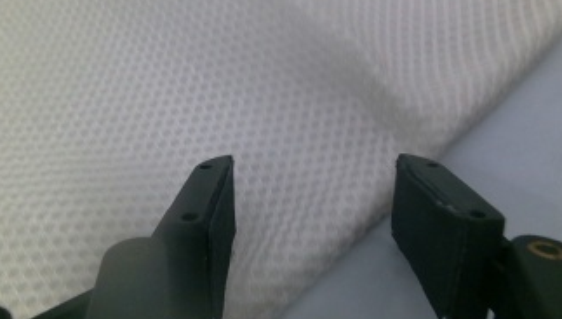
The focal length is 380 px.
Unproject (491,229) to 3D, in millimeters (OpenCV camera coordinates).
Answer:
(37, 12, 67)

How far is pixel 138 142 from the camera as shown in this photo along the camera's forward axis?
5.19 inches

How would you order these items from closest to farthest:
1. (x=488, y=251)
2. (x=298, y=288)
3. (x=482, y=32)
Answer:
(x=488, y=251) < (x=298, y=288) < (x=482, y=32)

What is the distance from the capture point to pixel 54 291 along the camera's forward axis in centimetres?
9.7

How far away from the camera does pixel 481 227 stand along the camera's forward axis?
67 millimetres

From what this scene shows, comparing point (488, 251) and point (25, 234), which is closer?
point (488, 251)

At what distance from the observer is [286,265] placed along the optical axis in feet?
0.314

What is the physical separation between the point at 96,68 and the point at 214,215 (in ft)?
0.371

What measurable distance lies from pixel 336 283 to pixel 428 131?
0.053 meters

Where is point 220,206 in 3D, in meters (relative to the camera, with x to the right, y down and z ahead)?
(-0.013, 0.010, 0.079)

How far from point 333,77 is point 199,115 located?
0.051 metres

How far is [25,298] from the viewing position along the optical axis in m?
0.097

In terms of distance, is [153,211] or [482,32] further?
[482,32]

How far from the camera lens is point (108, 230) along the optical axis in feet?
0.329

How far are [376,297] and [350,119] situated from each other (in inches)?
2.21

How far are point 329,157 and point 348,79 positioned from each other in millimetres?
43

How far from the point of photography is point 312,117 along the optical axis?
12.2 centimetres

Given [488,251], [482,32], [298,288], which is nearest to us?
[488,251]

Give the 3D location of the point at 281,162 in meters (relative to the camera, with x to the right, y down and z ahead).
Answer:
(0.000, 0.001, 0.110)

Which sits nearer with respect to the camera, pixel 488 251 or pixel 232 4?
pixel 488 251

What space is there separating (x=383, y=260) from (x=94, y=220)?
0.082 metres

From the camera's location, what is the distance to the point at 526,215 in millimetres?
126

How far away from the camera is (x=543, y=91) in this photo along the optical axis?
138 mm
